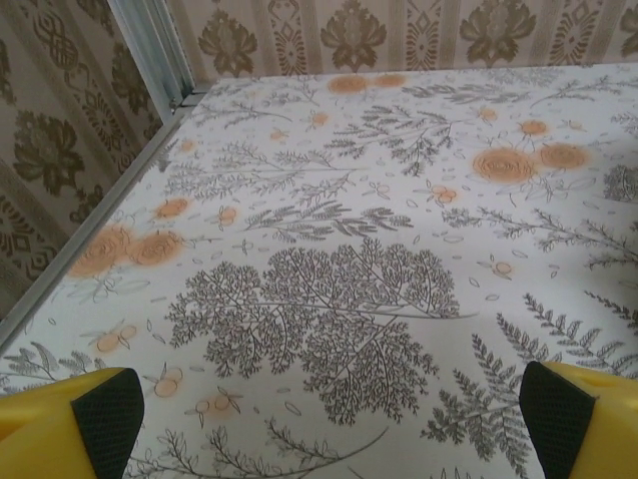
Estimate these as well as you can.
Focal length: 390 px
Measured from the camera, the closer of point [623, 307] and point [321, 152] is point [623, 307].
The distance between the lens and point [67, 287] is 24 centimeters.
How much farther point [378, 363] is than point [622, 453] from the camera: 12 centimeters.
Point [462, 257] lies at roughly 22 centimeters from the camera.
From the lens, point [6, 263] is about 30 centimeters away.
